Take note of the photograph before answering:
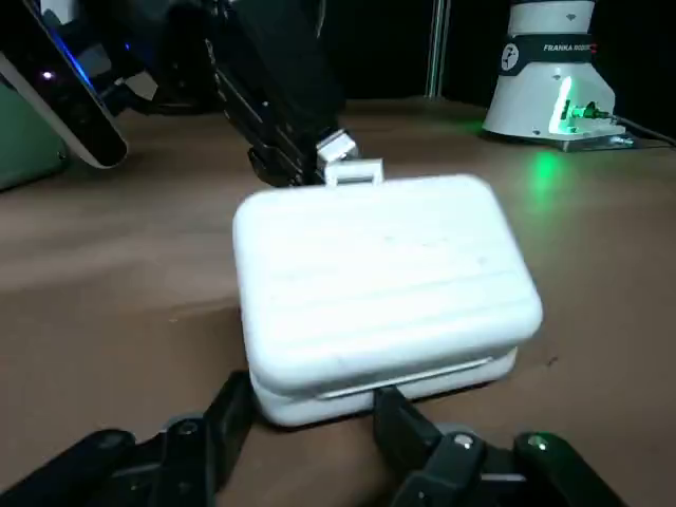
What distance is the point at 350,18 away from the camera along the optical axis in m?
1.09

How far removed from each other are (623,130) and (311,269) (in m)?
0.68

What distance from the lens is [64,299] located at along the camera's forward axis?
22.9 centimetres

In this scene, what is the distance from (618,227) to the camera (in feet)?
1.08

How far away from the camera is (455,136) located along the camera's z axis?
0.67 m

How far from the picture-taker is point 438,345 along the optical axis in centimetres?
13.3

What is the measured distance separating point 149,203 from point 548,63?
55.1 cm

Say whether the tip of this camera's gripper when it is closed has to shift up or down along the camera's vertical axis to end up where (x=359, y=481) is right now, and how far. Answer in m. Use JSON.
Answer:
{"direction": "down", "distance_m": 0.022}

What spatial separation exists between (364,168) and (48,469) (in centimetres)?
13.7

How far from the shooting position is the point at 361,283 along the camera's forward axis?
0.14m

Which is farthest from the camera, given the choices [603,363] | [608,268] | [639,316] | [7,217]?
[7,217]

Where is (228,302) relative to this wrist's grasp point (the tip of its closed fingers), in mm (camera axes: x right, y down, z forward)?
(-53, -27, 71)

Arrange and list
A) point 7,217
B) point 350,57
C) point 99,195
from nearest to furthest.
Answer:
point 7,217 < point 99,195 < point 350,57

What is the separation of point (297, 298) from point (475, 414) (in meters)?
0.09

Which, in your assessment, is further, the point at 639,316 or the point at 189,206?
the point at 189,206

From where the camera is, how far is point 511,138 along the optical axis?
2.086 ft

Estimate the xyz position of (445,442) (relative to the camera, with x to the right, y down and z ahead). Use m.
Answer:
(0.026, 0.045, 0.101)

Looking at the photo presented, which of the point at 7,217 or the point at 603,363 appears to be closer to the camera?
the point at 603,363

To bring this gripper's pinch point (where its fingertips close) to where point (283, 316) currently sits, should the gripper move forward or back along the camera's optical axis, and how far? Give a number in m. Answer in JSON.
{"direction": "back", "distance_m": 0.028}

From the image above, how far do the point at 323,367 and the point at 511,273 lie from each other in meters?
0.07

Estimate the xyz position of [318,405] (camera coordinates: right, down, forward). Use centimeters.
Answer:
(-0.7, 5.0, 14.1)

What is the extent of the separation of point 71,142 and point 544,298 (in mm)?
259

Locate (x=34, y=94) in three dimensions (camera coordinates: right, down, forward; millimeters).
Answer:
(-131, -71, 175)

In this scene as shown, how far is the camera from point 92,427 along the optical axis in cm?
15.1

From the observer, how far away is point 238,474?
0.13m

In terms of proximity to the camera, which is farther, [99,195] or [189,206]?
[99,195]

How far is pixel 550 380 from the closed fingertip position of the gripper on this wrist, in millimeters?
100
